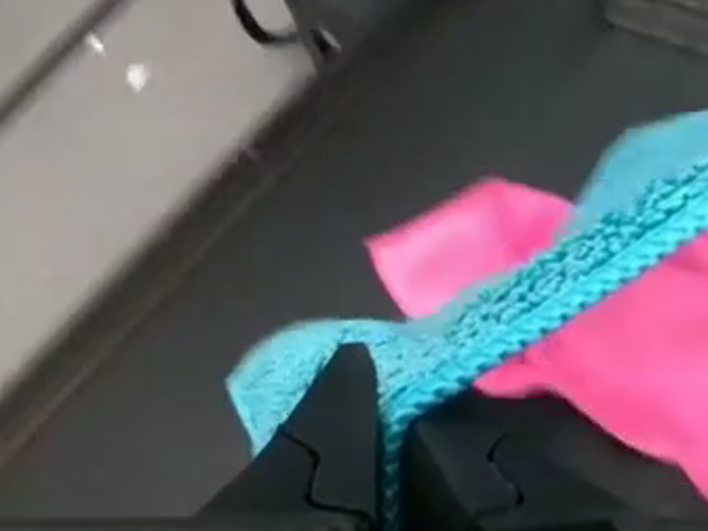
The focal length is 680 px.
### Say the depth of point (411, 355).
1. 6.6 centimeters
2. 21.5 centimeters
3. 14.5 centimeters
4. 9.7 centimeters
4.

### Judging from the image, how far is point (683, 62) from point (542, 232)?
1. 63.9 centimeters
2. 29.4 centimeters
3. 13.5 centimeters
3.

### What depth does the camera see point (28, 173) at?
1. 95.7 centimeters
2. 154.0 centimeters
2.

### Checking: how far is point (411, 355) from point (346, 392)? I need it in cm.
1.5 centimeters

### Looking at this photo, would you say point (346, 392) is nearer to the camera than point (392, 159)?
1. No
2. Yes
2.

### What distance is point (542, 232) from the camera at?
1. 121.8 centimeters
2. 40.2 centimeters
3. 211.9 centimeters
4. 70.0 centimeters
2.

### Looking at this photo, what's the depth of point (91, 508)?
1. 40.8 centimeters
2. 26.9 centimeters
1.

### What's the depth to point (683, 62)?
1. 41.6 centimeters
2. 71.6 centimeters
3. 24.1 centimeters
4. 14.0 centimeters
1.

